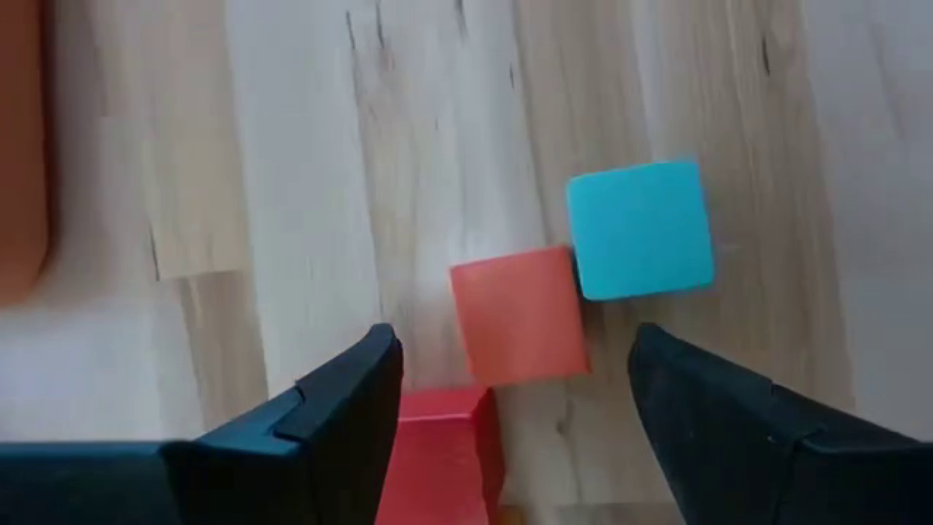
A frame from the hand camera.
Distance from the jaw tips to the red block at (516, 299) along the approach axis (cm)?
1.1 centimeters
